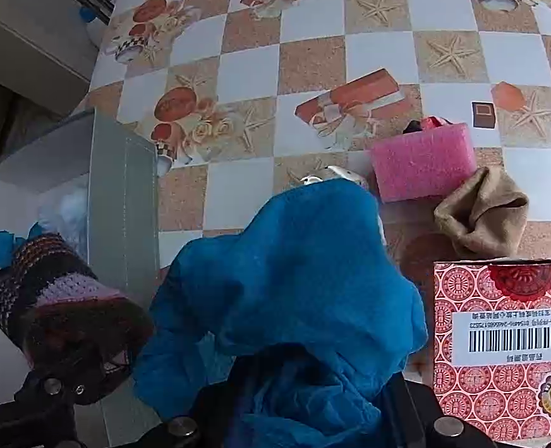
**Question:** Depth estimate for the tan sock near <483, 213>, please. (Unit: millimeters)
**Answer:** approximately 218 mm

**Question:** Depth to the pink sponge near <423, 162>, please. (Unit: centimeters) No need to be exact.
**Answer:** approximately 25 cm

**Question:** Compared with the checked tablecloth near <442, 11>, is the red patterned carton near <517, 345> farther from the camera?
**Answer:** nope

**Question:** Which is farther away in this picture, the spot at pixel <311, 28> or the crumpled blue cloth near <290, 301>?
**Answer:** the spot at pixel <311, 28>

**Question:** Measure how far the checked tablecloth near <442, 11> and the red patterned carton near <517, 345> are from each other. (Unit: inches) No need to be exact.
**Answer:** approximately 13 in

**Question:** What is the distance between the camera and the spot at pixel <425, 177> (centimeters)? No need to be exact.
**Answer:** approximately 25 cm

